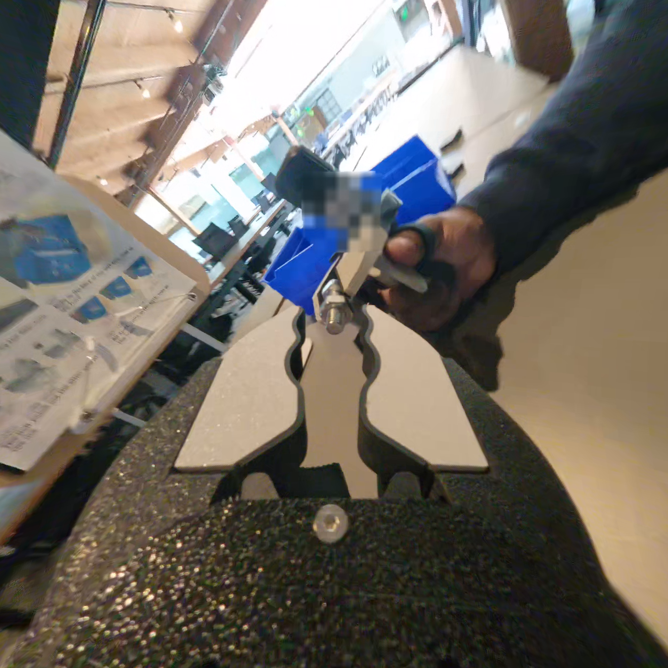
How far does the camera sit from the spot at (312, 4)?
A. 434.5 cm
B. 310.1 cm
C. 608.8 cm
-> A.
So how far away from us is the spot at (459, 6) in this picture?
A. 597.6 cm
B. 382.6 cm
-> B.
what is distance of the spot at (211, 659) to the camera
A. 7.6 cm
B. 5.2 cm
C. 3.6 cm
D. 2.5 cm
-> C.
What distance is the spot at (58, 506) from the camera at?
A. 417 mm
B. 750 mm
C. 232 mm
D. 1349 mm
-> D.
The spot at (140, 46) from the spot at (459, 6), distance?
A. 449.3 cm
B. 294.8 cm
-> A.
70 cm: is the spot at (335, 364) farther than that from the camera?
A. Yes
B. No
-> B.
